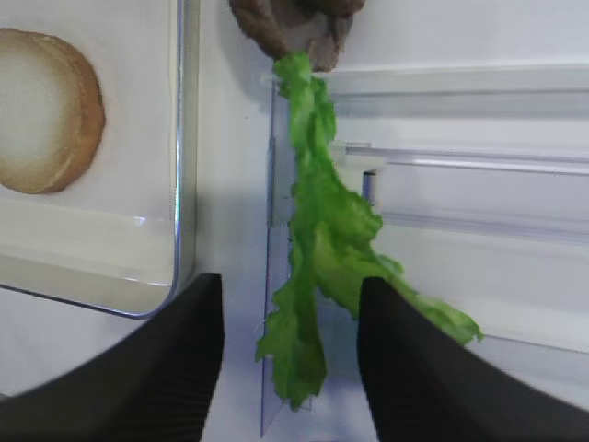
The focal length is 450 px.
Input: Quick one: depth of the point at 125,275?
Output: 267mm
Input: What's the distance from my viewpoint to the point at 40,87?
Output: 249mm
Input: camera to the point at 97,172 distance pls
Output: 264mm
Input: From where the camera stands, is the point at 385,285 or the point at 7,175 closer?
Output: The point at 385,285
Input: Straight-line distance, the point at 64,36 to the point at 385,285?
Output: 246mm
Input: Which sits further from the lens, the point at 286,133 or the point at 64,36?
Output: The point at 64,36
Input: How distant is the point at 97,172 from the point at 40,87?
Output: 54mm
